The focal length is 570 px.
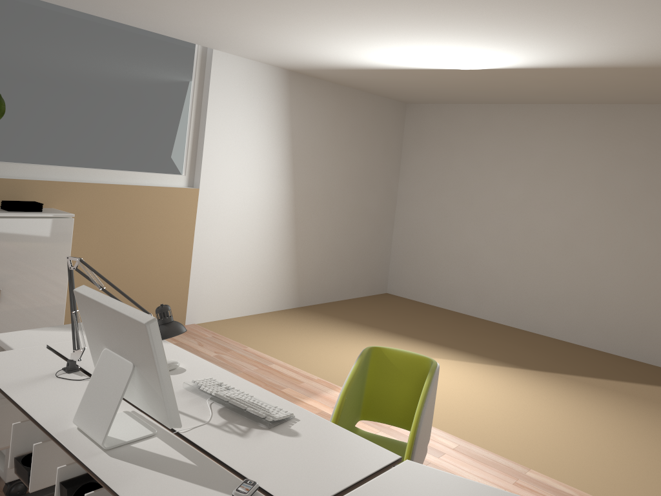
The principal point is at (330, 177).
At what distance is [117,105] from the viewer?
15.8ft

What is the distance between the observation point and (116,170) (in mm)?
4855

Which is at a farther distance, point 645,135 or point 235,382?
point 645,135

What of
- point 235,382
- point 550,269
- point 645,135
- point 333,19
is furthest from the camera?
point 550,269

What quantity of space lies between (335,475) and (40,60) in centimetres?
386

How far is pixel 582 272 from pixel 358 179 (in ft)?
9.12

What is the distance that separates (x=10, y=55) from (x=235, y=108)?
6.67 ft

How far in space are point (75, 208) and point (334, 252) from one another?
3283 millimetres

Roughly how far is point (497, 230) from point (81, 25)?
4995 millimetres

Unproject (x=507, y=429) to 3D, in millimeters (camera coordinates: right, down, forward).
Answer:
(1188, 1689, 3808)

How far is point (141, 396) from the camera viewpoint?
5.92ft

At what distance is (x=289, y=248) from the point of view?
6.36 meters

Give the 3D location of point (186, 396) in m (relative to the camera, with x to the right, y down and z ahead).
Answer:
(-0.55, 0.83, 2.16)

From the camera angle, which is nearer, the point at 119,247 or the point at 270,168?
the point at 119,247

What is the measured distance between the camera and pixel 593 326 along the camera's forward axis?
6.10m

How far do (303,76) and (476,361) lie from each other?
3.42 m

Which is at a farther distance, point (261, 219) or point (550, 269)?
point (550, 269)

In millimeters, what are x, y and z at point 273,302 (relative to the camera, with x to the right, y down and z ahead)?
(-628, 1371, 6242)

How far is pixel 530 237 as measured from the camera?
660cm

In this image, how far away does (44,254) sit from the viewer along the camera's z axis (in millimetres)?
3991

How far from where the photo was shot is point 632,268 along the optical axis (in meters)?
5.88

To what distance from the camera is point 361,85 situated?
6637 millimetres

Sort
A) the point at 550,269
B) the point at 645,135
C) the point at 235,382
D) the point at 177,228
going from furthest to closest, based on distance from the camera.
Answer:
1. the point at 550,269
2. the point at 645,135
3. the point at 177,228
4. the point at 235,382
